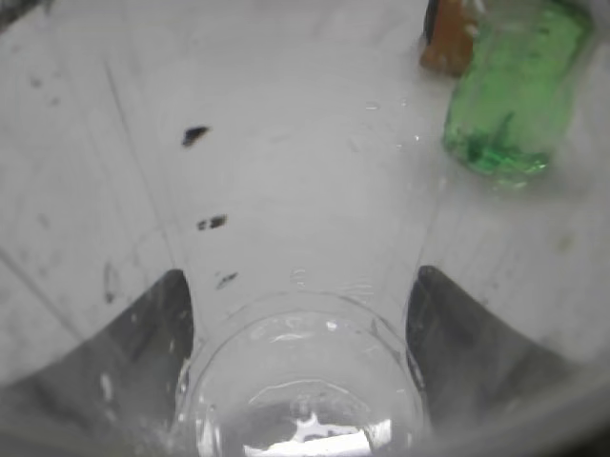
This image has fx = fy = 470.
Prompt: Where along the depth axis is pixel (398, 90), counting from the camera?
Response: Approximately 30.3 centimeters.

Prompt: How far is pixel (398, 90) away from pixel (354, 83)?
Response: Approximately 3.0 centimeters.

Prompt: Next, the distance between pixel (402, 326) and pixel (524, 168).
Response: Approximately 14.9 centimeters.

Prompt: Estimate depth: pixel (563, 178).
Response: Approximately 23.6 centimeters.

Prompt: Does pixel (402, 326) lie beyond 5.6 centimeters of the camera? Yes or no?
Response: Yes.

